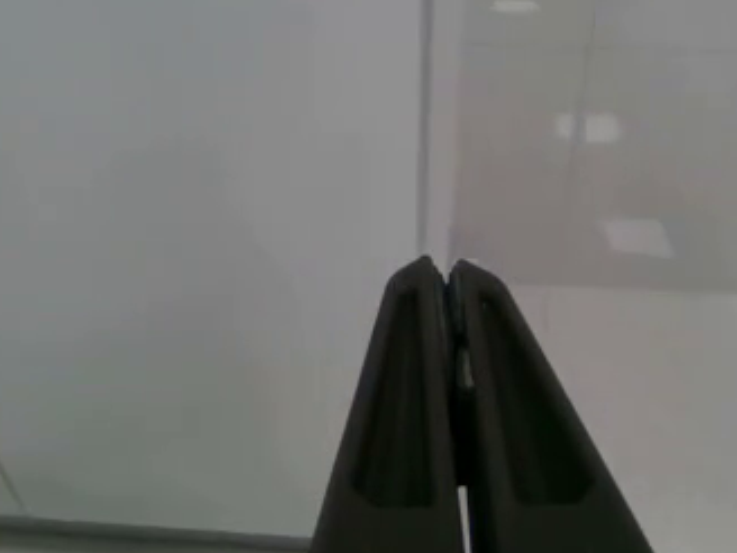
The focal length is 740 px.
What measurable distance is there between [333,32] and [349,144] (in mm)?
67

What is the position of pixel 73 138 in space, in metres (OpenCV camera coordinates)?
(-0.183, -0.085, 0.467)

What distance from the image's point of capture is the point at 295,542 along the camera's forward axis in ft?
2.510

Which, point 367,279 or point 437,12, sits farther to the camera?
point 367,279

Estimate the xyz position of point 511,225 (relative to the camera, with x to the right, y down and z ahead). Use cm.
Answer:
(22.8, -7.8, 117.0)

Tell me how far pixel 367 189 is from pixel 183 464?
0.334 m

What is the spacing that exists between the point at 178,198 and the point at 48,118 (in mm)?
90

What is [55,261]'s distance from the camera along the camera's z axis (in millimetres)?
529

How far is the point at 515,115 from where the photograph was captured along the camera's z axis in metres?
1.055

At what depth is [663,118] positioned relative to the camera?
1.031 m

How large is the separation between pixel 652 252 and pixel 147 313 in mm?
873

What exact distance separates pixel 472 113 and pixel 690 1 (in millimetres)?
313

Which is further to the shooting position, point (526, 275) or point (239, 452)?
point (526, 275)

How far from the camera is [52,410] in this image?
2.068 feet

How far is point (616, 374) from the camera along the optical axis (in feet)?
3.124

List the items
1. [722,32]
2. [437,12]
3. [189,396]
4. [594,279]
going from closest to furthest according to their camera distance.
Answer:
[437,12] → [189,396] → [722,32] → [594,279]

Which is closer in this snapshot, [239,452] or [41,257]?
[41,257]

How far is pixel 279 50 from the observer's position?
0.417 m

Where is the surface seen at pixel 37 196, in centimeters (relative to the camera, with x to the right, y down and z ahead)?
(-21.9, -5.2, 49.6)

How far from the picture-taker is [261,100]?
17.15 inches

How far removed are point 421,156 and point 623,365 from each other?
0.629 meters

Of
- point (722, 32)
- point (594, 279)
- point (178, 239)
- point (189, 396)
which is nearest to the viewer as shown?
point (178, 239)

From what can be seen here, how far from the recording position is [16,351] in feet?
1.936
